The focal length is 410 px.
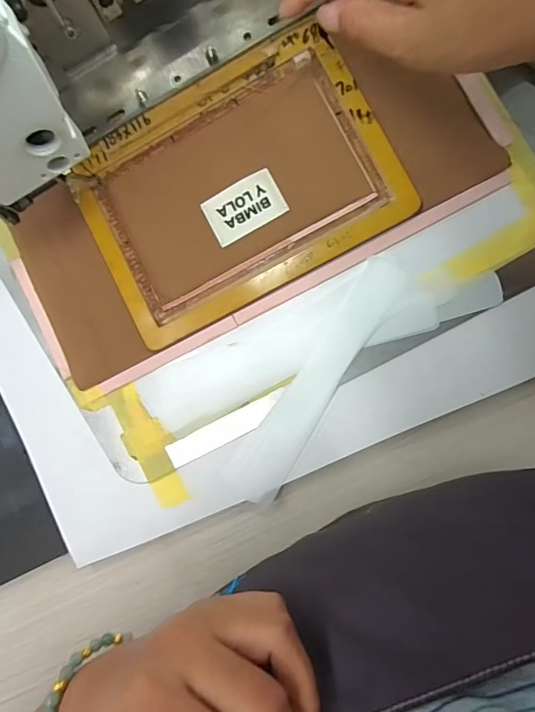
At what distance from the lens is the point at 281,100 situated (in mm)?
317

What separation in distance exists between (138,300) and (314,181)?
0.533ft

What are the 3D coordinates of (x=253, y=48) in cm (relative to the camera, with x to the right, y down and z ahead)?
(-1.0, -23.1, 31.1)

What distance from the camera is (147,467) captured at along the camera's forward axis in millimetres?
322

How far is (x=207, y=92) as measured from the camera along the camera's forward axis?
1.043 ft

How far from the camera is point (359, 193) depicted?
0.306 metres

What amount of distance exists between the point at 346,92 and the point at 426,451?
0.271 meters

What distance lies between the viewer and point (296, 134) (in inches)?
12.42

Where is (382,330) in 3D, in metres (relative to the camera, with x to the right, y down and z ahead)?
(0.084, -0.019, 0.303)

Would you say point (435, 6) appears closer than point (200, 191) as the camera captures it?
Yes

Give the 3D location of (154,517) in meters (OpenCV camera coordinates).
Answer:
(-0.088, 0.126, 0.322)

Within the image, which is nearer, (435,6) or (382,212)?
(435,6)

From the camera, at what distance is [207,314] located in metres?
0.319

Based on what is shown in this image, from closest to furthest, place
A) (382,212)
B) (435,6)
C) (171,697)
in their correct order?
(171,697), (435,6), (382,212)

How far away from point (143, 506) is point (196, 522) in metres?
0.043

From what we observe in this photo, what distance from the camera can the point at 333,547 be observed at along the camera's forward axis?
0.783 feet

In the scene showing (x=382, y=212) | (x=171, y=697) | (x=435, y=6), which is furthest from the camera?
(x=382, y=212)

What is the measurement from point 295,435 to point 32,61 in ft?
0.851

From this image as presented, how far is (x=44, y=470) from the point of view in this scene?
335mm

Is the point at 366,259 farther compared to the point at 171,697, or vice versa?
the point at 366,259

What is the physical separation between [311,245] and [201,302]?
0.094 metres

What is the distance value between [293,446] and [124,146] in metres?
0.268

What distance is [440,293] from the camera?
0.971 feet
